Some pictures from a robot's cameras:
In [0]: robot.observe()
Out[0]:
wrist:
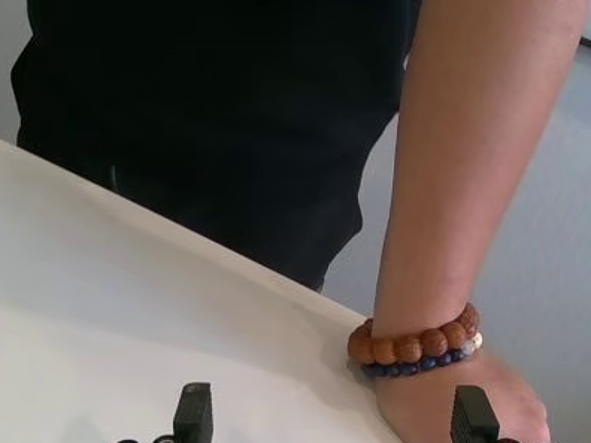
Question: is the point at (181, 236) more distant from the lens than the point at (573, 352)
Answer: no

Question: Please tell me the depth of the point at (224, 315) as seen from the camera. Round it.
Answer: 14 inches

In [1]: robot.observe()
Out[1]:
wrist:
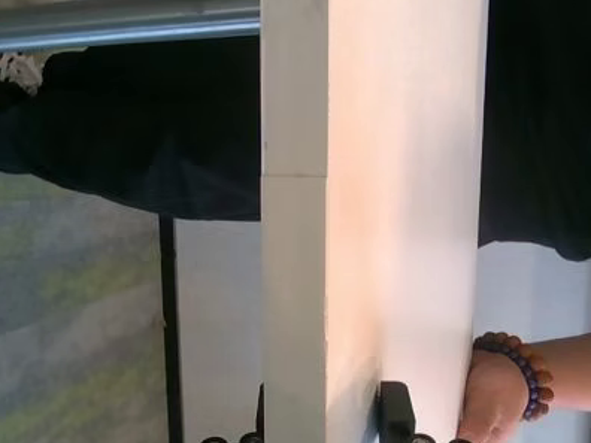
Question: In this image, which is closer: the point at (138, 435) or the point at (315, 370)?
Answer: the point at (315, 370)

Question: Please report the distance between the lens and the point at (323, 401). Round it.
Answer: 5 inches

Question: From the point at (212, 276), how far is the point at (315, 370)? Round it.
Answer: 52 inches

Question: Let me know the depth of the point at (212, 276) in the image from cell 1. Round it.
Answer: 56 inches

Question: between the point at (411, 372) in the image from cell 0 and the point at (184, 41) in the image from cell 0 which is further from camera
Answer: the point at (184, 41) in the image from cell 0

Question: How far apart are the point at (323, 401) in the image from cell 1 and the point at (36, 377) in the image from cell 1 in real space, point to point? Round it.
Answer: 44 inches

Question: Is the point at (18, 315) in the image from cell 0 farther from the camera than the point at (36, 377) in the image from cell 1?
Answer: no

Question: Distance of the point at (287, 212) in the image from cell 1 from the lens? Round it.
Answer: 5 inches

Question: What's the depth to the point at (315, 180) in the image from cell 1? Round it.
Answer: 5 inches

